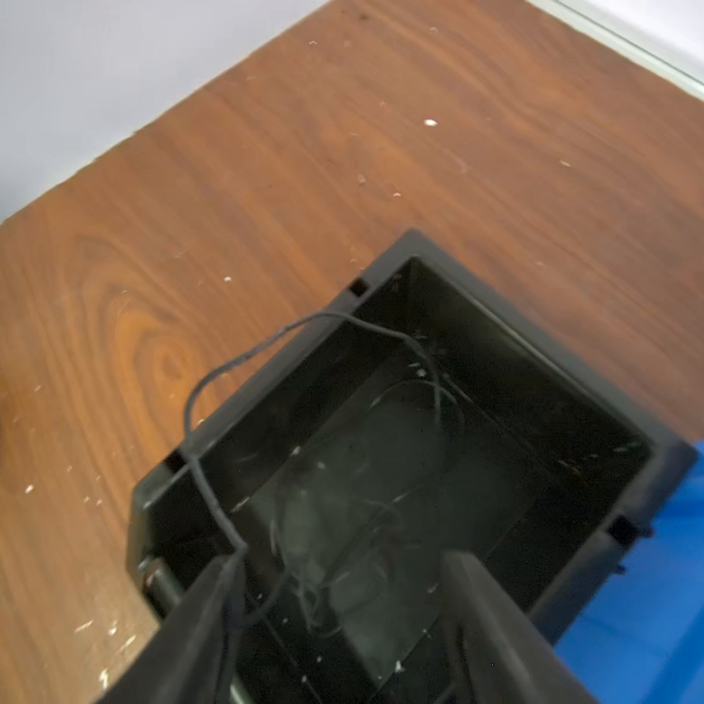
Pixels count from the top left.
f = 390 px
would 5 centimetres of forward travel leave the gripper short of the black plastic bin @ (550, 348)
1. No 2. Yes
2
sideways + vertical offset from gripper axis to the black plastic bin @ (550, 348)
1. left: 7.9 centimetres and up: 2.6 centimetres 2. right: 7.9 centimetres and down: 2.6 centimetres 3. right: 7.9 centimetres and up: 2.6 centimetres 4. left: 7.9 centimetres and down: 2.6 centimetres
3
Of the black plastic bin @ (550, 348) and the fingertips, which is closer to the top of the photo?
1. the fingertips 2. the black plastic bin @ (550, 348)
2
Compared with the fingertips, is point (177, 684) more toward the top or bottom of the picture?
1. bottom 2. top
1
